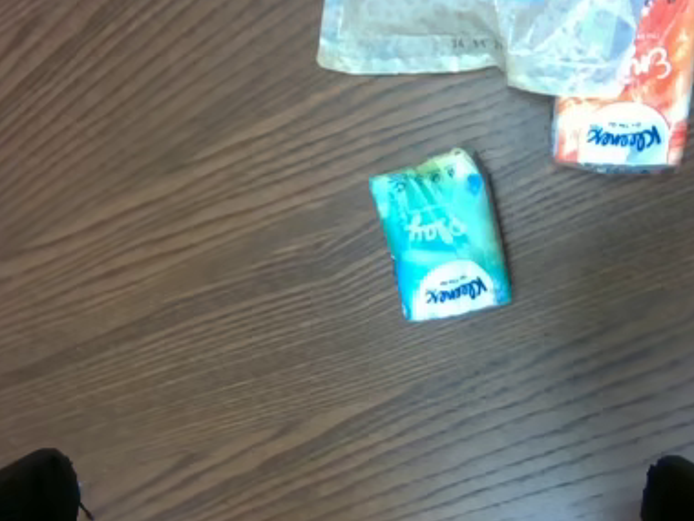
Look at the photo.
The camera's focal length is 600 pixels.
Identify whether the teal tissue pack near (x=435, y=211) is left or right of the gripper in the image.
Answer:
That's right.
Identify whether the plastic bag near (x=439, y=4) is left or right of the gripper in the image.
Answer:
That's right.
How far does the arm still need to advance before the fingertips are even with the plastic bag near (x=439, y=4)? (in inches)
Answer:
Around 8.4 in forward.
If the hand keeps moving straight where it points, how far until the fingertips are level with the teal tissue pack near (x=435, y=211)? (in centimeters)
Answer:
About 18.2 cm.
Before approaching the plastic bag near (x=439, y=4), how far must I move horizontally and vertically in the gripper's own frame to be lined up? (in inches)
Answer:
The gripper should go 1.3 in right and 2.7 in up.
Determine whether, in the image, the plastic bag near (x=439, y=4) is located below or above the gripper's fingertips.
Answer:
In the image, the plastic bag near (x=439, y=4) is above the gripper's fingertips.
